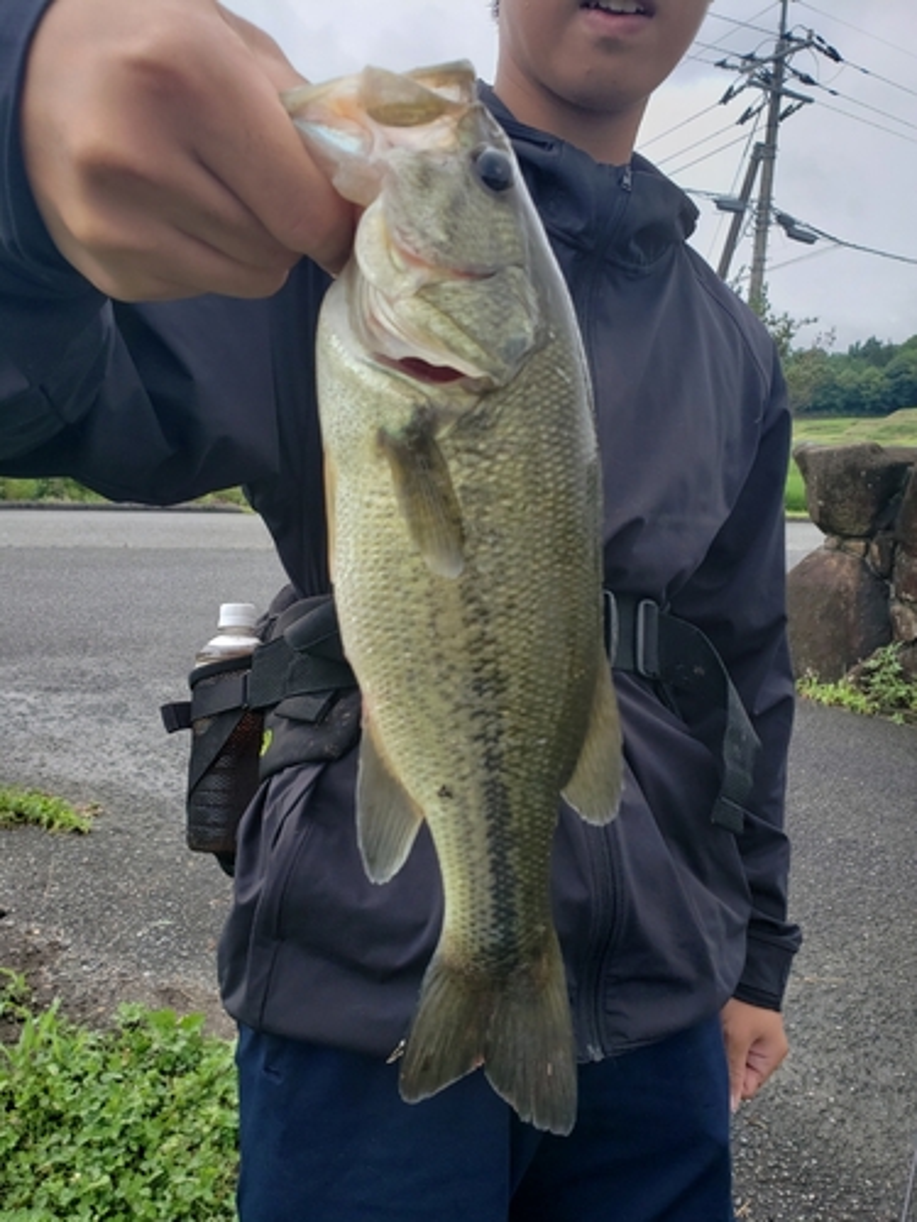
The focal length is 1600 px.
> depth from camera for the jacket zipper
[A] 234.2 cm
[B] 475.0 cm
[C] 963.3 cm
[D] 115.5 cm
[D]
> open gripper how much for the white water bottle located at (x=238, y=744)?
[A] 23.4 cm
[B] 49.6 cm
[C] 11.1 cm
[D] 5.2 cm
[D]
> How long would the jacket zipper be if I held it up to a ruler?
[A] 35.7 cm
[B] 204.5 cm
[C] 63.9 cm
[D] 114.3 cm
[C]
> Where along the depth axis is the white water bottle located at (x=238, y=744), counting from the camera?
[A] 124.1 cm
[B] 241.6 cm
[A]
